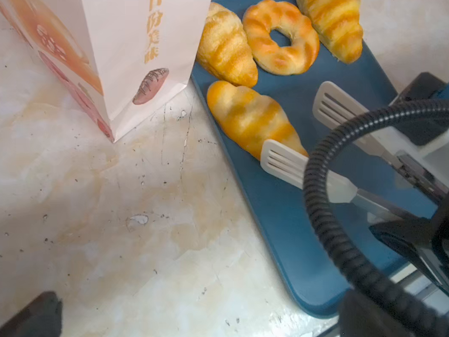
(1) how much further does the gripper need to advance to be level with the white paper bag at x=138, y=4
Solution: 5.0 inches
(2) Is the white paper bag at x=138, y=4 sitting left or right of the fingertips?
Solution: Left
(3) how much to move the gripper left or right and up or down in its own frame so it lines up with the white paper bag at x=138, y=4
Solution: Left 1.3 inches; up 3.2 inches
